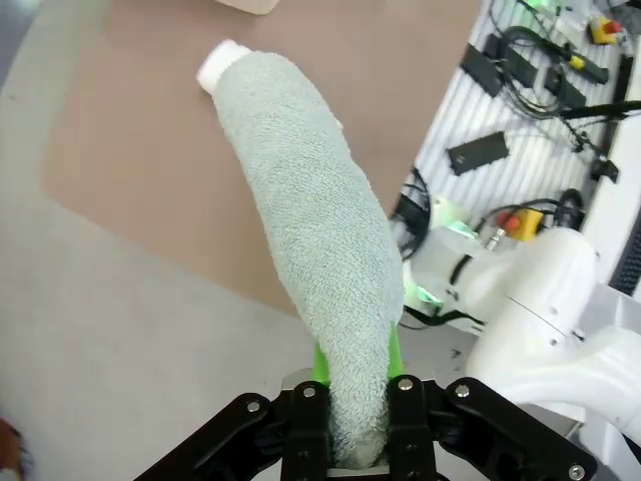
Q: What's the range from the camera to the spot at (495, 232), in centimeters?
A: 69.9
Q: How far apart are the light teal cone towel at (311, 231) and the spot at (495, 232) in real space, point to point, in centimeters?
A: 67.1
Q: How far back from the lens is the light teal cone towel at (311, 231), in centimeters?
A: 14.0
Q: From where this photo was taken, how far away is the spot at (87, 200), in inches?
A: 20.5
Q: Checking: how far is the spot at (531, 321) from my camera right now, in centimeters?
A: 38.8
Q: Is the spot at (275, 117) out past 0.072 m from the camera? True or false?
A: True
